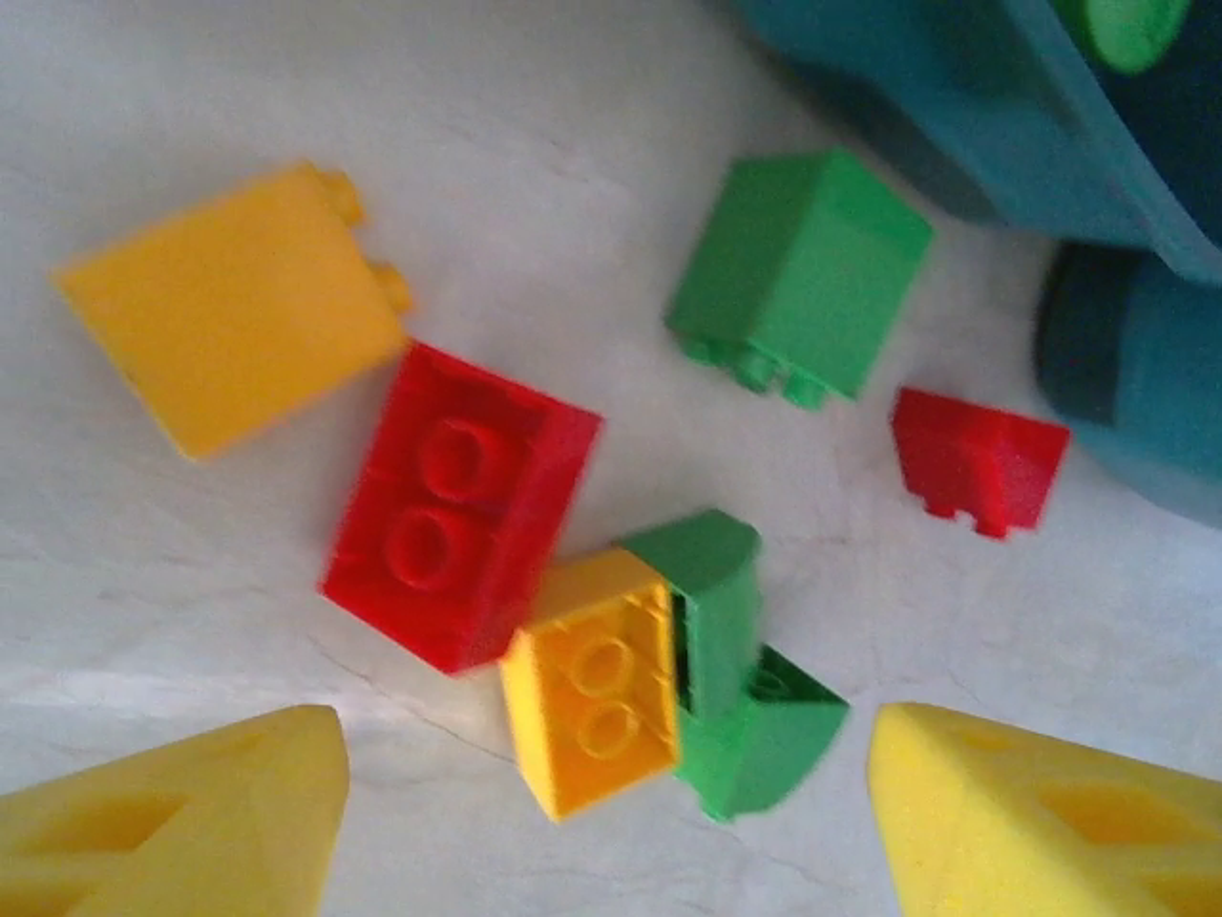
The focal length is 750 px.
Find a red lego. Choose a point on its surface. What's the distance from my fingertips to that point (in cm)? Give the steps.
Where the fingertips would meet: pixel (606, 744), depth: about 9.3 cm
Red lego: pixel (472, 469), depth: about 12.4 cm
Forward = object depth - fingertip depth = 12.4 - 9.3 = 3.1 cm
Right of the fingertips: about -2.2 cm
Down from the fingertips: about -3.4 cm
Total distance = sqrt(forward^2 + right^2 + down^2) = sqrt(3.1^2 + (-2.2)^2 + (-3.4)^2) = 5.1 cm
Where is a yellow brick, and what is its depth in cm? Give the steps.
Location: (235, 310)
Edge pixels: (119, 368), (355, 246)
Size in pixels = sqrt((355 - 119)^2 + (368 - 246)^2) = 266 px
Actual size: about 3.7 cm
Distance from the camera = focal length * actual size / size in pixels = 750 * 3.7 / 266 = 10.4 cm
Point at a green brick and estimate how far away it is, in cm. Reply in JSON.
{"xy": [804, 266], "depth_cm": 13.7}
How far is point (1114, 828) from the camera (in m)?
0.070
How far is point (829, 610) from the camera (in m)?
0.215
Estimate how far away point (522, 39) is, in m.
0.133
